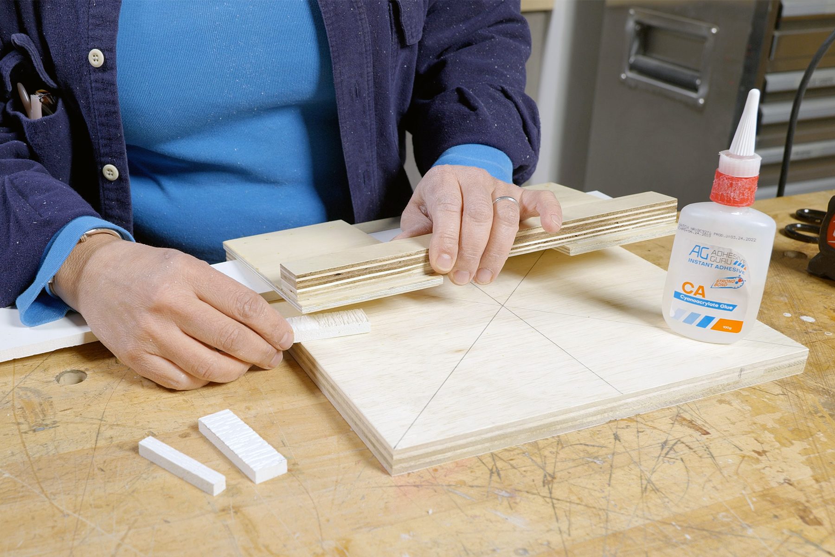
### length the clear plastic glue bottle @ (722, 249) please
Roughly 14.3 centimeters.

### length the white conical nozzle @ (743, 143) please
Roughly 4.7 centimeters.

### Need the closer of the gold bracelet @ (83, 240) and the white painted wood stick @ (242, 446) to the camera.
The white painted wood stick is closest.

### Would the clear plastic glue bottle @ (722, 249) make it through a 3 centimeters-wide passage? Yes or no?
No

### Could you tell me whether the white painted wood stick @ (242, 446) would fit into a gap 3 centimeters wide? Yes or no?
Yes

### Quick one: depth of the blue shirt cuff @ (50, 266)?
59.1 centimeters from the camera.

